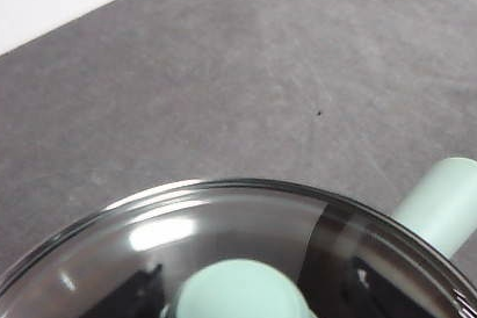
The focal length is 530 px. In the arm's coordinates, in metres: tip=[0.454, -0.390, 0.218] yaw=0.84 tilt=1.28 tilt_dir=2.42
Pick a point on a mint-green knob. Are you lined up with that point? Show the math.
Mint-green knob: pixel (237, 317)
Going straight down, the gripper lands at: (258, 276)
Gap right in the picture ≈ -0.004 m
Gap up in the picture ≈ -0.015 m
Picture right, in the arm's axes = (cos(yaw), sin(yaw)) = (cos(0.84), sin(0.84)) = (0.667, 0.745)
Picture up, in the arm's axes = (-sin(yaw), cos(yaw)) = (-0.745, 0.667)
Move = gap right × picture right + gap up × picture up = -0.004 × (0.667, 0.745) + (-0.015) × (-0.745, 0.667) = (0.009, -0.013) m
Target = tip + move = (0.454, -0.390) + (0.009, -0.013) = (0.463, -0.403) m
Length of the move = √(0.009² + (-0.013)²) = 0.016 m
Lined up (within 0.02 m)? 0.016 < 0.02, so yes
